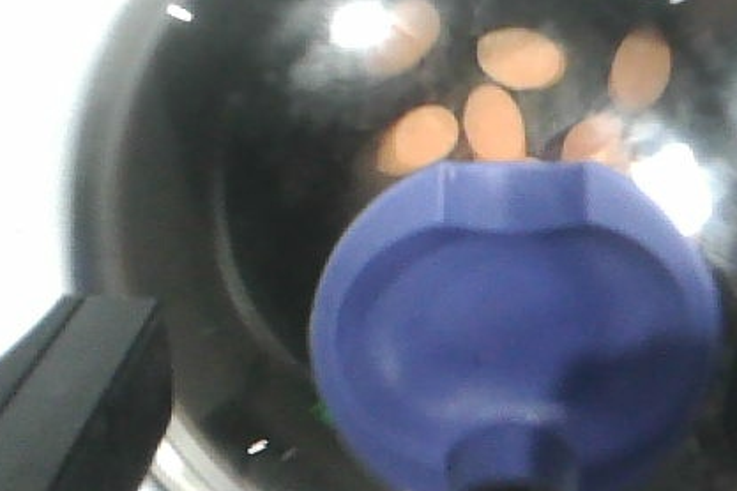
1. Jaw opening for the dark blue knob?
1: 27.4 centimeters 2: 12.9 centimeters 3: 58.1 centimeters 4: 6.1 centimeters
4
